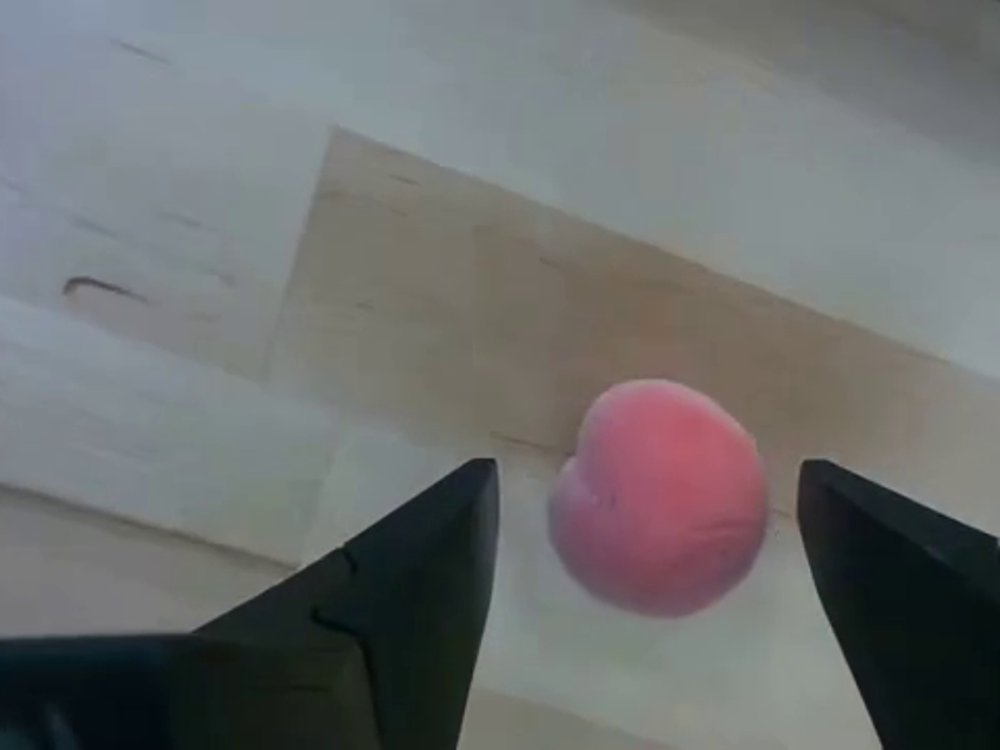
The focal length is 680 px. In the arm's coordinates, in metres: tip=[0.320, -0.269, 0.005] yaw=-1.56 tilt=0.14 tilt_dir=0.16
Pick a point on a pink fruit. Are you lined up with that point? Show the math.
Pink fruit: at (659, 498)
Spot straight below the gripper: (668, 491)
Offset right in the picture ≈ -0.002 m
Offset up in the picture ≈ 0.002 m
Picture right, in the arm's axes = (cos(yaw), sin(yaw)) = (cos(-1.56), sin(-1.56)) = (0.011, -1.000)
Picture up, in the arm's axes = (-sin(yaw), cos(yaw)) = (1.000, 0.011)
Move = offset right × picture right + offset up × picture up = -0.002 × (0.011, -1.000) + 0.002 × (1.000, 0.011) = (0.002, 0.002) m
Target = tip + move = (0.320, -0.269) + (0.002, 0.002) = (0.322, -0.267) m
Length of the move = √(0.002² + 0.002²) = 0.003 m
Lined up (within 0.02 m)? 0.003 < 0.02, so yes
